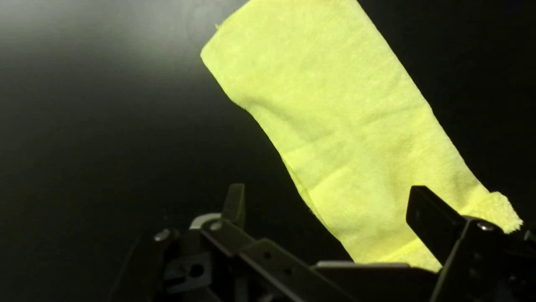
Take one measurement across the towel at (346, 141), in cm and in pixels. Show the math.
Actual size ≈ 15.8 cm
Opposite edges: (294, 182), (417, 88)
Apparent size = √((417 − 294)² + (182 − 88)²) = 155 px
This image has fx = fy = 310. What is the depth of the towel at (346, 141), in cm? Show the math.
Depth = focal length × actual size / apparent size = 310 × 15.8 / 155 = 31.6 cm
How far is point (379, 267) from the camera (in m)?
0.096
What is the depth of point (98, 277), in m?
0.429
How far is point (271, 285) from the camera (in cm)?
8.1
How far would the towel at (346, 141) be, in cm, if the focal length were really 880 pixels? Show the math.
Depth = focal length × actual size / apparent size = 880 × 15.8 / 155 = 89.7 cm
